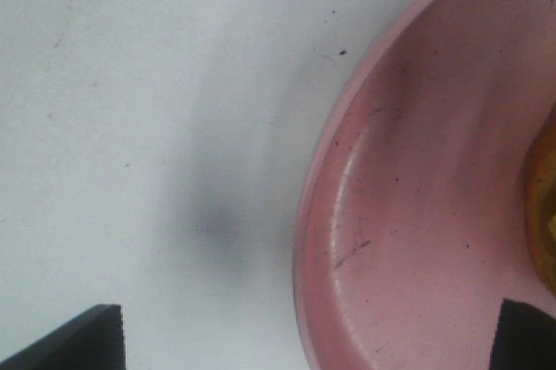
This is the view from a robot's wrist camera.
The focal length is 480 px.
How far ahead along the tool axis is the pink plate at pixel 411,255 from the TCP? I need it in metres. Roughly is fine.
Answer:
Roughly 0.06 m.
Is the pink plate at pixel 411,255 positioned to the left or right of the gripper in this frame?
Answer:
Right.
